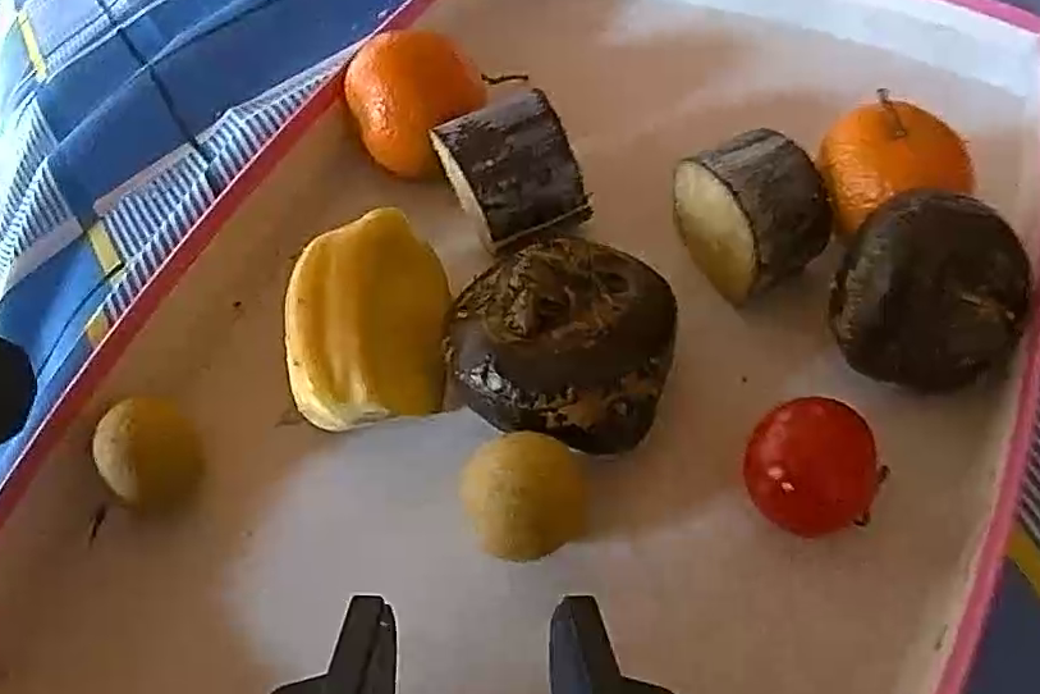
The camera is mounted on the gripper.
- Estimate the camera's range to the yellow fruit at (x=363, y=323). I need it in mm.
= 165
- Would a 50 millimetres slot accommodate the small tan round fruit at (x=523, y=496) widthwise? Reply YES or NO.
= YES
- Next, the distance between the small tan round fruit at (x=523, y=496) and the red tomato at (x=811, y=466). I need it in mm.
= 52
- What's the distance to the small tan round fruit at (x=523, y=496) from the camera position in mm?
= 142
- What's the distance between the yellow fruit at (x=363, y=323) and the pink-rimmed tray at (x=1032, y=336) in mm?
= 139
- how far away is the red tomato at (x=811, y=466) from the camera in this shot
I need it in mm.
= 130
